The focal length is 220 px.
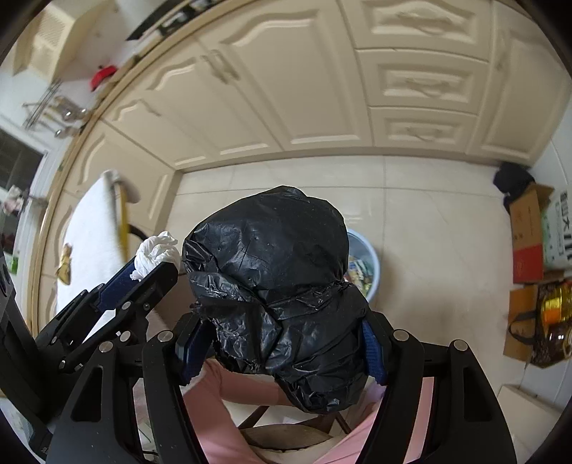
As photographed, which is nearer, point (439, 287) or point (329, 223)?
point (329, 223)

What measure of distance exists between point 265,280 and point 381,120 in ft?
2.544

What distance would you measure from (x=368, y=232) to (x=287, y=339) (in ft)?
2.563

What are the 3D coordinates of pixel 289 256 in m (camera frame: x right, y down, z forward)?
(0.003, 0.009, 0.085)

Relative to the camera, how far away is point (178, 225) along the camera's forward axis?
124.2cm

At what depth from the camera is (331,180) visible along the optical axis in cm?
91.5

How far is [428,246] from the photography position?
2.214ft

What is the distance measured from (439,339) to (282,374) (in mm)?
791

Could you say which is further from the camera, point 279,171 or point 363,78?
point 279,171

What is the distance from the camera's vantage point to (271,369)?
7.8cm

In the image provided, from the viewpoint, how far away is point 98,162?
0.814m

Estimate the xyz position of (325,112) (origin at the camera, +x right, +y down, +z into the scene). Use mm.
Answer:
(153, -424, 675)

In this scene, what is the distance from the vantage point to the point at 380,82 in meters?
0.482

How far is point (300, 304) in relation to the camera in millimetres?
83

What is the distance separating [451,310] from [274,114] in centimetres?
95.6

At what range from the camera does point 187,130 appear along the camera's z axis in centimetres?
88.4

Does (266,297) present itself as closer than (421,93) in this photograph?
Yes
